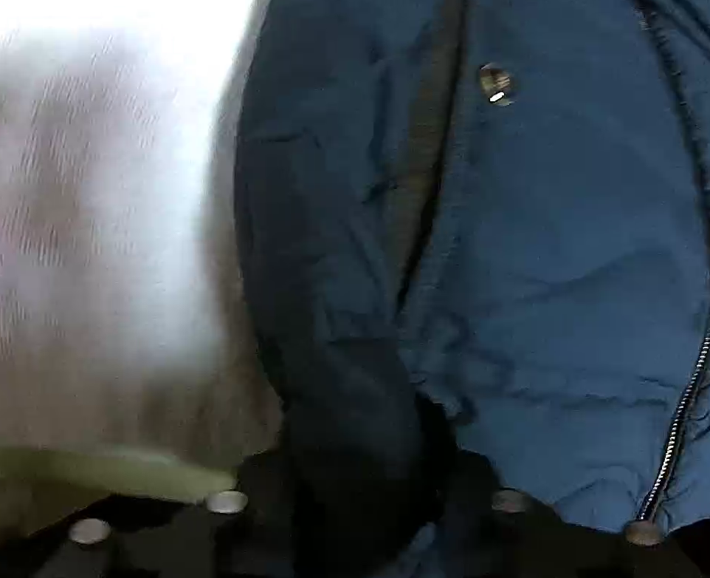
**Question:** How distant is pixel column 546, row 529 from pixel column 404, row 389 (centimetres)? Leave out the unit.
**Answer:** 4.7

**Question:** Compute the depth of pixel column 546, row 529 in camera coordinates. (in centimetres) Leave out the unit.
**Answer:** 6.6

**Question:** If I'm looking through this camera, how far away is pixel column 658, row 368 (centimetres)? Leave out the unit.
**Answer:** 16.7

**Question:** Find the depth of pixel column 580, row 134. (in centimetres) Leave out the unit.
**Answer:** 15.6

**Question:** Estimate the camera's range to pixel column 280, row 304. (in centimetres) Leave out the unit.
**Answer:** 10.6

**Question:** distance camera pixel column 404, row 389
(in centimetres) Leave out the unit.
**Answer:** 10.4

**Question:** From the camera, how far is pixel column 381, row 128 (centimetres)? Leave out the unit.
**Answer:** 13.2

